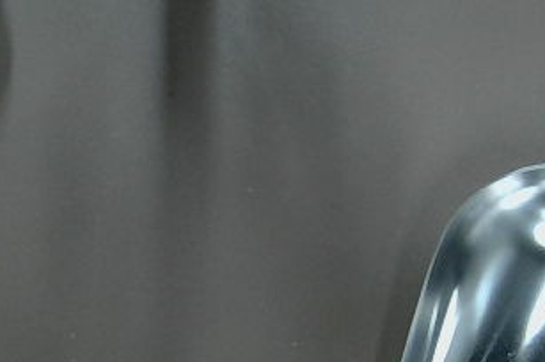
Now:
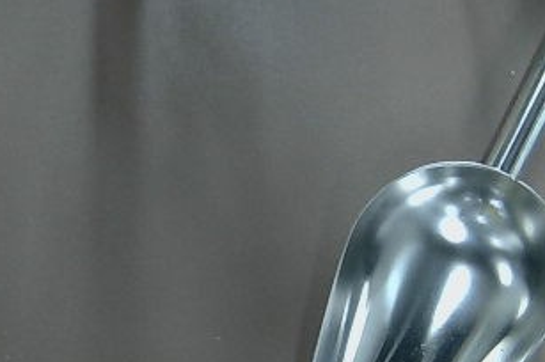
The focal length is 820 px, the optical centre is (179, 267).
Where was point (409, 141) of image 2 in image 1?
[497, 139]
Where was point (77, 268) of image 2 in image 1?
[146, 269]
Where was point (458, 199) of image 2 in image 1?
out of view
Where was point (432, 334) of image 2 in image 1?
[524, 345]
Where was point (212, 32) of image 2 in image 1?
[288, 23]
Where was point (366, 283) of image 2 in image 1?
[455, 290]
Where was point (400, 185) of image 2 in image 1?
[493, 188]
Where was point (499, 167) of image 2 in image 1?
out of view
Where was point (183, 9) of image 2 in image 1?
out of view
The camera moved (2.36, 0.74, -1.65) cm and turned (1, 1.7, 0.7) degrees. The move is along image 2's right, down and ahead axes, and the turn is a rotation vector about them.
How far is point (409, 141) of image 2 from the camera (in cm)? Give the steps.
Same point in image 1: (497, 139)
Lens distortion: small
Corrected for the turn = (497, 139) rotated by (-1, -1.7, -0.7) degrees = (467, 151)
Shift in x = 467 - 409 = 58 px
Pixels from centre = 467 - 179 = 288 px
Depth = (focal length * move right - pixels from centre * move ahead) / shift = (820 * 2.36 - 288 * (-1.65)) / 58 = (1935.2 - (-475.2)) / 58 = 2410.4 / 58 = 41.6 cm
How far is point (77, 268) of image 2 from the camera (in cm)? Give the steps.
Same point in image 1: (146, 269)
Lens distortion: small
Corrected for the turn = (146, 269) rotated by (-1, -1.7, -0.7) degrees = (122, 284)
Shift in x = 122 - 77 = 45 px
Pixels from centre = 122 - 179 = -57 px
Depth = (focal length * move right - pixels from centre * move ahead) / shift = (820 * 2.36 - (-57) * (-1.65)) / 45 = (1935.2 - 94.05) / 45 = 1841.15 / 45 = 40.9 cm
